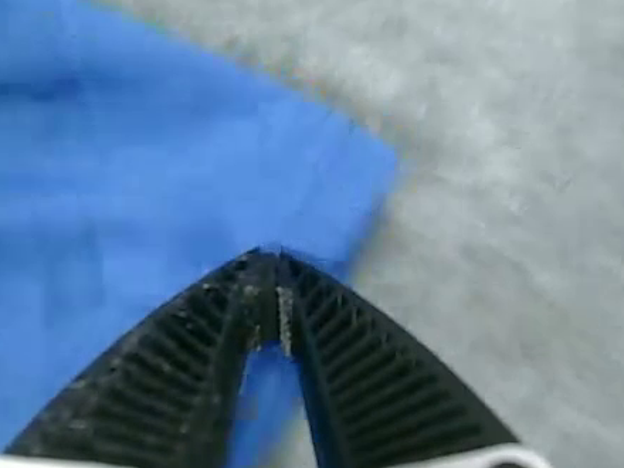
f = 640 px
depth reading for the surface at (336, 91) - 14.4 cm.
the surface at (393, 217) camera distance - 15.3 cm.
3D distance between the surface at (386, 136) and the surface at (207, 358) - 7.0 cm.
the surface at (365, 3) depth value - 14.1 cm.
which nearer the surface at (386, 136) vs the surface at (185, 407) - The surface at (185, 407).
